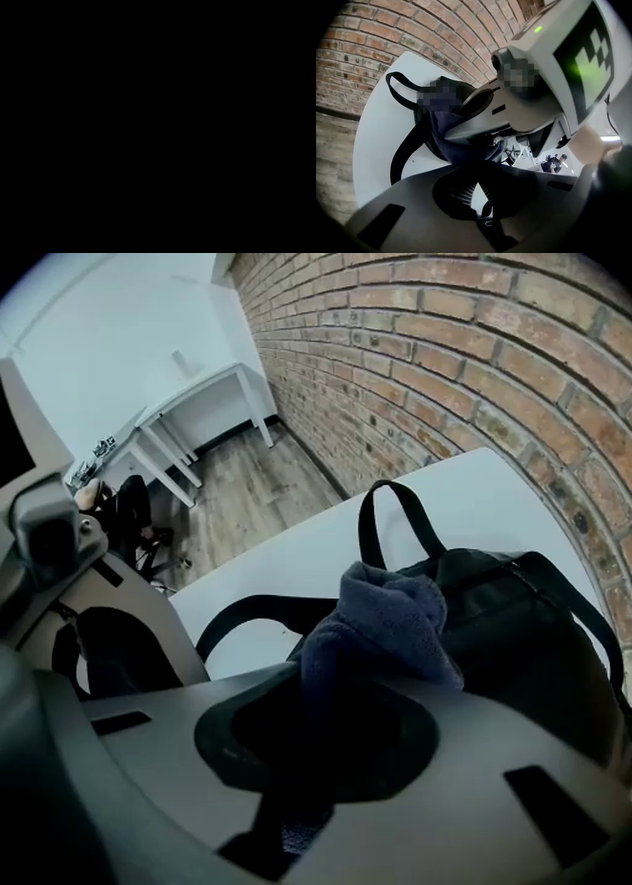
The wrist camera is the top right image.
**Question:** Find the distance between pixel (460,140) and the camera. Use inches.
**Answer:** Depth: 4 inches.

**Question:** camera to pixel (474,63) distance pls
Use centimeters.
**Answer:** I'd say 38 centimeters.

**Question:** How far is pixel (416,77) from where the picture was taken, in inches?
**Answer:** 8 inches, roughly.

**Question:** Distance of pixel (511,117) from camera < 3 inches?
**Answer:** Yes.

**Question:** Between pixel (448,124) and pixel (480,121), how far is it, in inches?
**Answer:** Roughly 2 inches.

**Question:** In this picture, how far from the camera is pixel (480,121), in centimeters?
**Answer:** Close to 9 centimeters.

